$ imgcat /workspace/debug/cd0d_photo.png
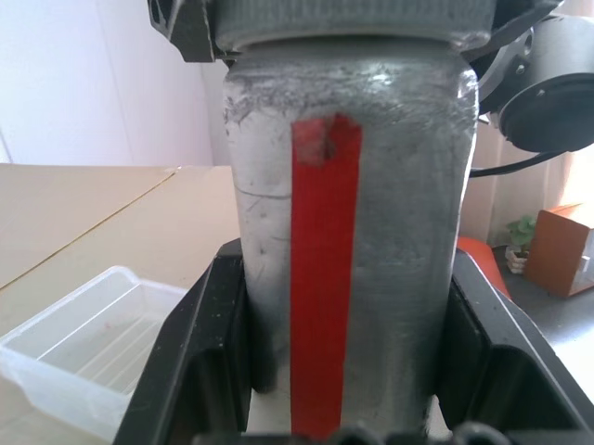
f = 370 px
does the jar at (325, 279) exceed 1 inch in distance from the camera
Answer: Yes.
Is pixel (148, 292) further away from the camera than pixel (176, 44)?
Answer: Yes.
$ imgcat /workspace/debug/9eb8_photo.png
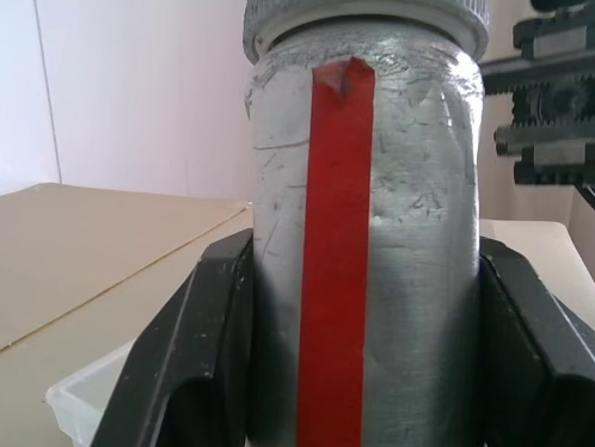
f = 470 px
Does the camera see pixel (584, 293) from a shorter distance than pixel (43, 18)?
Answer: Yes.
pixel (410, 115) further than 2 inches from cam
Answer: Yes.
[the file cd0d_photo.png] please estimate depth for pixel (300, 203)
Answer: Around 2.3 inches.
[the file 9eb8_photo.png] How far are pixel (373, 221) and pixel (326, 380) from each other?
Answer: Around 0.9 inches.
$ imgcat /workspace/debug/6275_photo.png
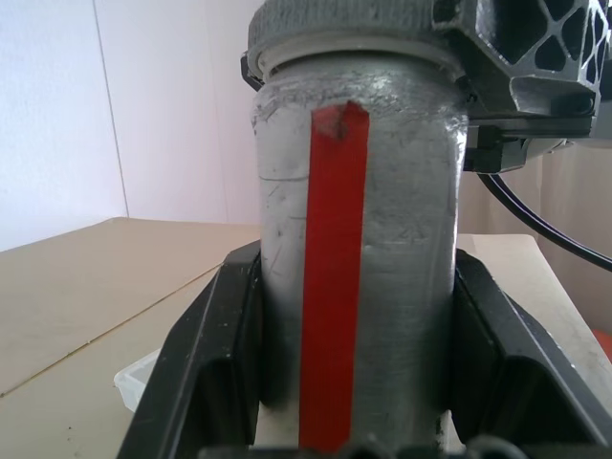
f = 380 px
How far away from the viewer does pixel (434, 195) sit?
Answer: Around 2.5 inches.
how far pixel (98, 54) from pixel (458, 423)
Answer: Around 37.3 inches.
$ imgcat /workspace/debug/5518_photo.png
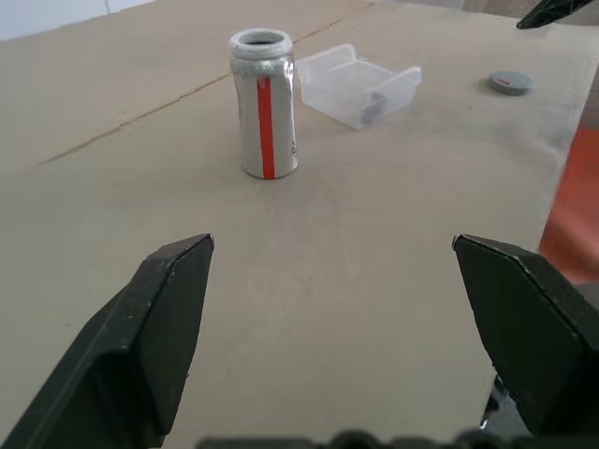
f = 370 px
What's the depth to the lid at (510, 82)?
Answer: Around 17.3 inches.
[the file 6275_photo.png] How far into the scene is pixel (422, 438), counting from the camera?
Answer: Around 2.8 inches.
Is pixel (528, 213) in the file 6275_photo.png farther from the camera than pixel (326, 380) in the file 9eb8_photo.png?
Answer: Yes.
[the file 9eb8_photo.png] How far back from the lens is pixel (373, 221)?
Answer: Around 2.7 inches.
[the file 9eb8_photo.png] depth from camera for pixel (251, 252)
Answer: Around 3.2 inches.
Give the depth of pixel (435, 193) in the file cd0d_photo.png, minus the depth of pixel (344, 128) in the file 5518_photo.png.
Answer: -12.0 inches.
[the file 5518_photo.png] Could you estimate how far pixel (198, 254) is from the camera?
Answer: Around 3.5 inches.
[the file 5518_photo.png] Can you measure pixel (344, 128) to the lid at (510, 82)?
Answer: Around 9.3 inches.
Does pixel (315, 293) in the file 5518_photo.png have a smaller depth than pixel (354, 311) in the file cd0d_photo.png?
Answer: No.
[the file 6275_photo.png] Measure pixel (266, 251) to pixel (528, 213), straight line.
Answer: Around 6.4 inches.
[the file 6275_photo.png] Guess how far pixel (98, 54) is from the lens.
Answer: Around 30.9 inches.
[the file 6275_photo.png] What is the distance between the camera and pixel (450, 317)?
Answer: Around 2.8 inches.
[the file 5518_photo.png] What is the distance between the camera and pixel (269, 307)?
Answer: Around 8.2 inches.
